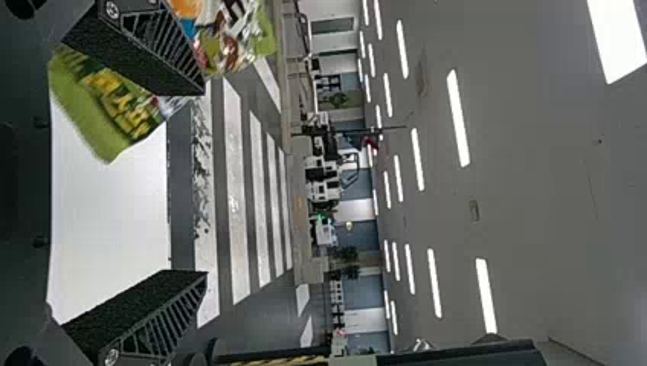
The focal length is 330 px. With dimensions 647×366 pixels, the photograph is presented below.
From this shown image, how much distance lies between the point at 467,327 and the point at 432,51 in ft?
13.56

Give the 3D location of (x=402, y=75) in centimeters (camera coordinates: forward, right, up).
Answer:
(733.1, 162.4, 235.4)

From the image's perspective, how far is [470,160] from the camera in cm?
406.1

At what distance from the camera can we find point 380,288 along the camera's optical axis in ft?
44.66

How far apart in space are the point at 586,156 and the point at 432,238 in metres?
4.07

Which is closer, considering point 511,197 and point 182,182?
point 182,182

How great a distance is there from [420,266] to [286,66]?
516.2 cm

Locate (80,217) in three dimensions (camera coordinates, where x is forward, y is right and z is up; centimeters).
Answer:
(46.1, -34.9, -5.0)

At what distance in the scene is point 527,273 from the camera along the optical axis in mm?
2999

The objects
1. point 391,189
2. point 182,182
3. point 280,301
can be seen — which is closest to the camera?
point 182,182

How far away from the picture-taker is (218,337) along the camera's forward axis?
258.8 cm

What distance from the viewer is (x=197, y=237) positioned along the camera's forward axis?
242.1 cm

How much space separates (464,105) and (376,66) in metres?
6.71

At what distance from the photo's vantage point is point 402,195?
27.577 ft

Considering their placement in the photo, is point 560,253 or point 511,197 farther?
point 511,197

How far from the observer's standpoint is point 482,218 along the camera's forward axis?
383.7 centimetres

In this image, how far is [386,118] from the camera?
9.47 metres

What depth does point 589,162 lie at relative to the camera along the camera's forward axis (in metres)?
2.14

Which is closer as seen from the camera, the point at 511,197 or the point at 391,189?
the point at 511,197

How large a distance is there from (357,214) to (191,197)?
39.726 ft

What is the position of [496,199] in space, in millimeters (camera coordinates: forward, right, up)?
(3454, 1757, -183)

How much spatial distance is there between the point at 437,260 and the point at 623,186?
4.20m

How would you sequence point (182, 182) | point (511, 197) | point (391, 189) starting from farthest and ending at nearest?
point (391, 189) > point (511, 197) > point (182, 182)
